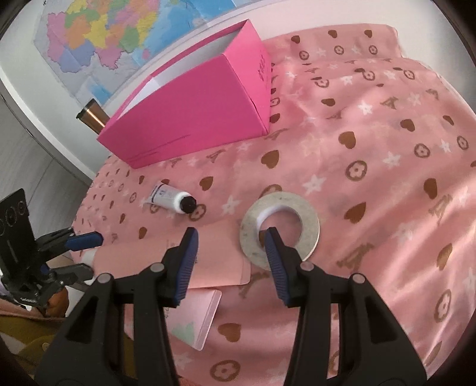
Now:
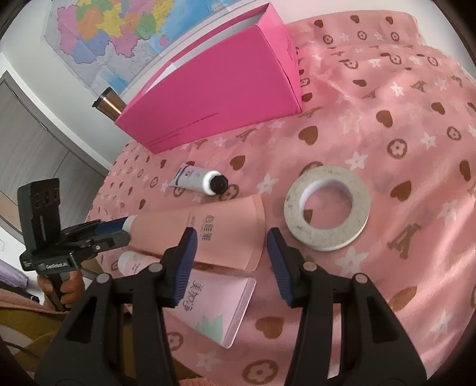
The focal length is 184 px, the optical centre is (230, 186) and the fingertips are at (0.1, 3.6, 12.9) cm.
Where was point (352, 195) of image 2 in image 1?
[302, 220]
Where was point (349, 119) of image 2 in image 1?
[310, 143]
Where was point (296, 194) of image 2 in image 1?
[249, 222]
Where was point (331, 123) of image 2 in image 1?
[293, 147]
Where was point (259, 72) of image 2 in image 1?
[226, 98]
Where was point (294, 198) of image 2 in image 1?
[248, 226]
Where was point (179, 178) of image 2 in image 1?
[154, 196]
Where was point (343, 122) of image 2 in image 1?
[304, 145]
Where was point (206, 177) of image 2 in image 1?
[177, 197]
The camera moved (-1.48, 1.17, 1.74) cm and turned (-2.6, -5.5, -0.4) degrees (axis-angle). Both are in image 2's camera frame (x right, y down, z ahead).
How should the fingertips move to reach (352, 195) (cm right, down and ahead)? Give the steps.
In image 1: (302, 220)
Lens distortion: too large to triangulate
Depth by eye ≈ 9.8 cm
Right of the camera ≈ 7.7 cm
Down from the camera ≈ 0.6 cm
Offset = (right, down, depth) − fingertips = (7.7, 0.6, 9.8) − (0.1, 3.6, 12.9) = (7.6, -3.0, -3.1) cm
Between the fingers? no
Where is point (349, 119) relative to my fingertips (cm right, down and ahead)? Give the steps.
In image 1: (310, 143)
Lens distortion: too large to triangulate
Depth by eye ≈ 12.8 cm
Right of the camera ≈ 10.4 cm
Down from the camera ≈ -5.9 cm
Offset = (right, down, depth) − fingertips = (10.4, -5.9, 12.8) − (0.1, 3.6, 12.9) = (10.3, -9.5, -0.1) cm
Between the fingers? no
